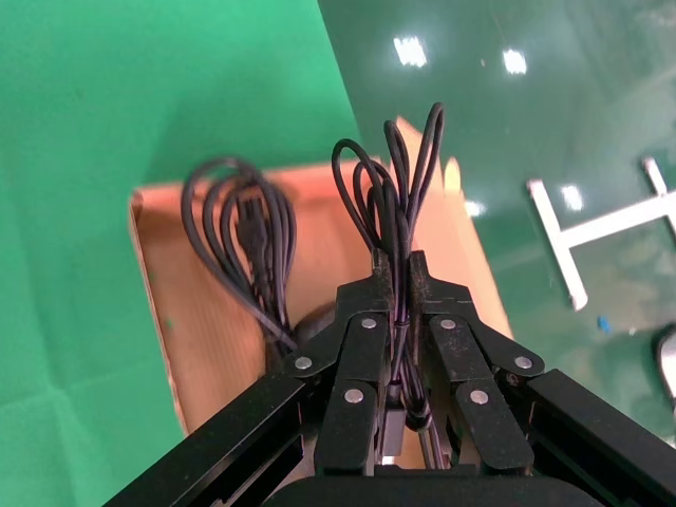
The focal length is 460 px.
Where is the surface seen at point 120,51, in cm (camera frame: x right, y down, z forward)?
(-15.3, -14.3, 33.5)

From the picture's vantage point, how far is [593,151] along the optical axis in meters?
1.782

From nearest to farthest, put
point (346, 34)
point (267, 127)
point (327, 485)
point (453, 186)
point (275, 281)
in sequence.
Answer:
point (327, 485), point (275, 281), point (267, 127), point (453, 186), point (346, 34)

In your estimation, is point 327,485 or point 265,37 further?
point 265,37

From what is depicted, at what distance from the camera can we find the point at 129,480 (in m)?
0.265

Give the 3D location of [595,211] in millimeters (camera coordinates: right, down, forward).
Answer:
(981, -159, 1688)

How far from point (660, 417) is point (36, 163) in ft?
6.430

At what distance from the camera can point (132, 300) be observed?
11.46 inches

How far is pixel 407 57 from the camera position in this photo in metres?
1.427

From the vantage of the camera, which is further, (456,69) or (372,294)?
(456,69)

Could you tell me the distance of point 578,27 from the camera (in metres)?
1.975

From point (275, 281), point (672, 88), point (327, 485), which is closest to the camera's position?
point (327, 485)

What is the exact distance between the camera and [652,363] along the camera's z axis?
5.318ft

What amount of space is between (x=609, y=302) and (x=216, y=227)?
5.551 ft

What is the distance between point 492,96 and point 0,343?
5.306 ft

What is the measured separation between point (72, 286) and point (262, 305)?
11.2 cm

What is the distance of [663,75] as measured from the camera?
215.4 centimetres

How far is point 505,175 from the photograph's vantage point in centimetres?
150.2

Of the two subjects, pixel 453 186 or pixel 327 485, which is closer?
pixel 327 485

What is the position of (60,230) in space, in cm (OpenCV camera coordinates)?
(-16.5, -1.4, 28.6)

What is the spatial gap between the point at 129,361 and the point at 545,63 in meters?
1.954

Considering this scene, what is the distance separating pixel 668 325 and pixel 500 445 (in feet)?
6.901

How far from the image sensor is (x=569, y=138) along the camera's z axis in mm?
1728
